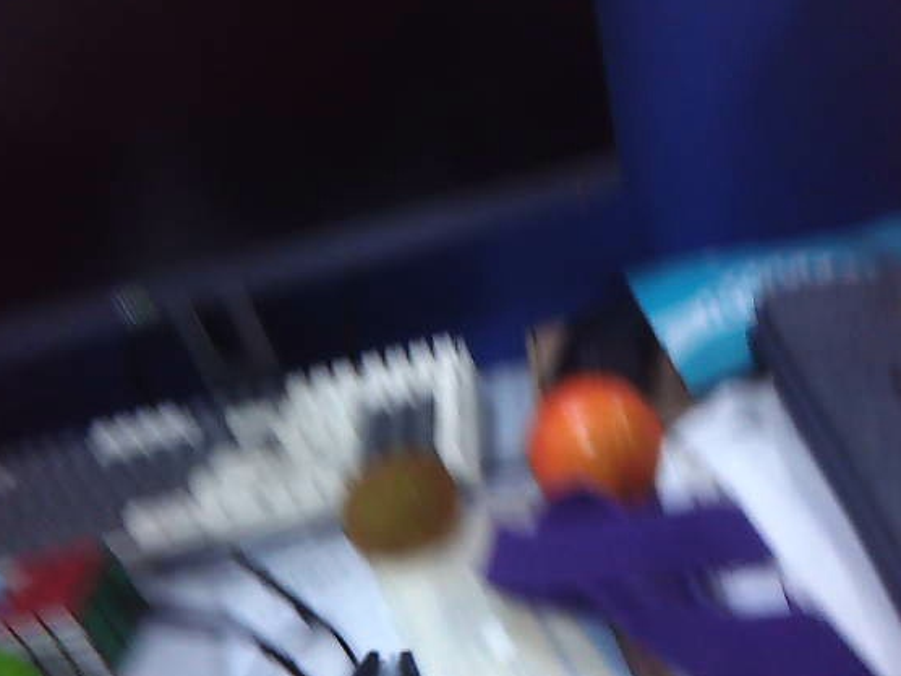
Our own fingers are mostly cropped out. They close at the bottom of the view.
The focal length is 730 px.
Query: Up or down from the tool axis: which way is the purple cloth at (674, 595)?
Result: It's down.
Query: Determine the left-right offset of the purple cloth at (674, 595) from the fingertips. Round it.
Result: 0.10 meters right, roughly.
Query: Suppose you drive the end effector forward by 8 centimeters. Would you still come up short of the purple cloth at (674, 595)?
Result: yep
